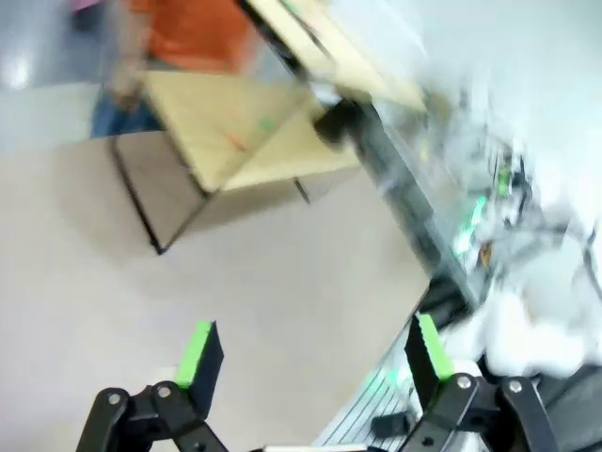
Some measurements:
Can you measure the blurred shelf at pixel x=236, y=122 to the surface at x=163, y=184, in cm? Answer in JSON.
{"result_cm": 18.3}
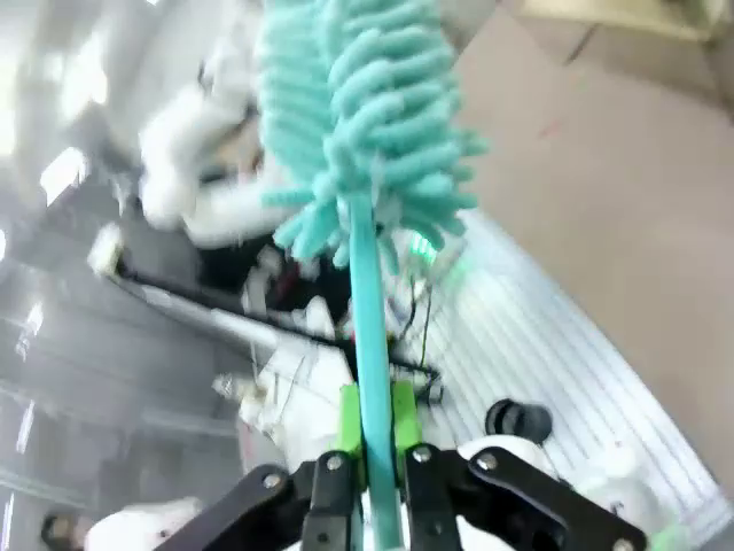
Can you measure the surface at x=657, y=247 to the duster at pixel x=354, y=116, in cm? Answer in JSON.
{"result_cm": 53.4}
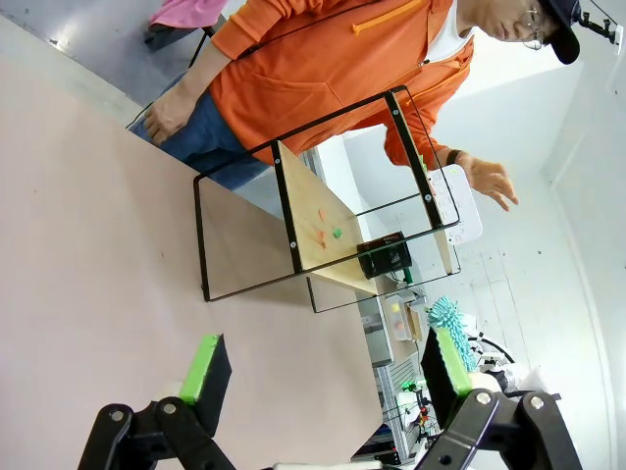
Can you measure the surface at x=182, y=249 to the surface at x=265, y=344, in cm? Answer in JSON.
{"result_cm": 23.9}
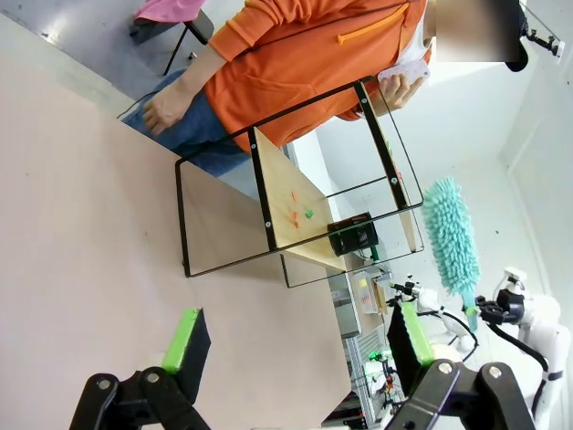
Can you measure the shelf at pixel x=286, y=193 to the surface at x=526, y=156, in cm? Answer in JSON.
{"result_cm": 395.0}
